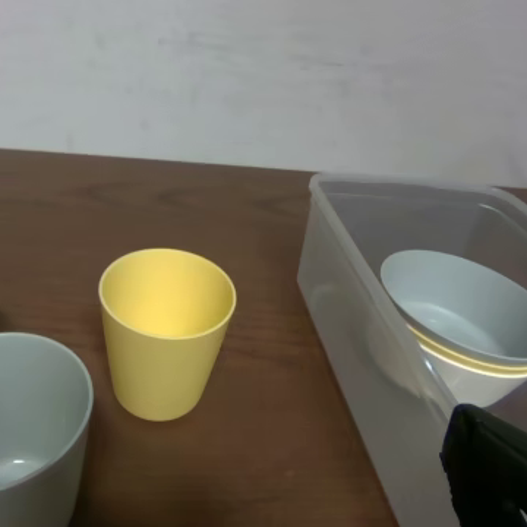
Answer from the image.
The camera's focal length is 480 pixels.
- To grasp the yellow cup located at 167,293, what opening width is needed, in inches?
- about 2.4 in
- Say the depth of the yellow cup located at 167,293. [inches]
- about 11.9 in
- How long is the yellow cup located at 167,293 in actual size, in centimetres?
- about 10.3 cm
